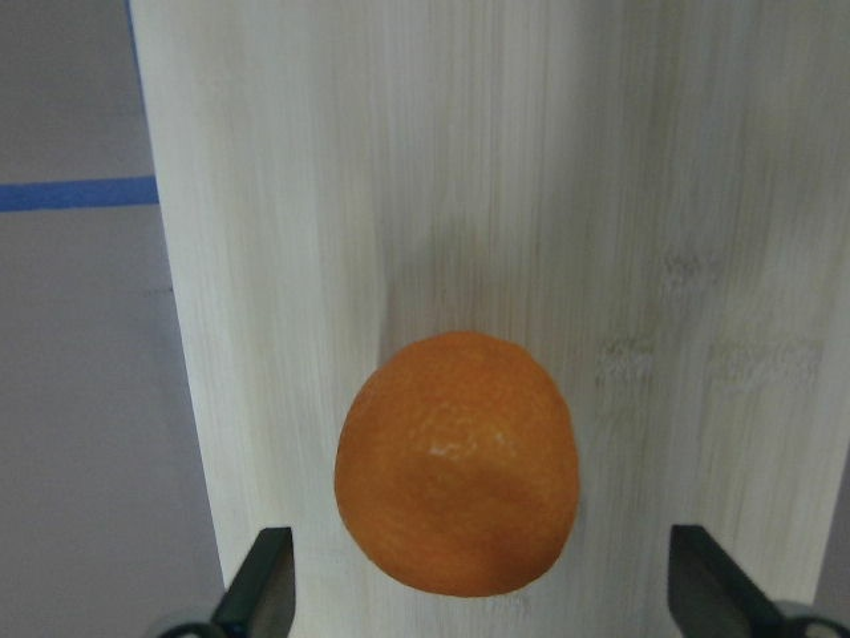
1. I need the width of the small glossy orange located at (457, 463). Round it.
For the small glossy orange located at (457, 463), the width is 6 cm.
2. Need depth of the small glossy orange located at (457, 463) from the camera. Round it.
From the lens, the small glossy orange located at (457, 463) is about 13 cm away.
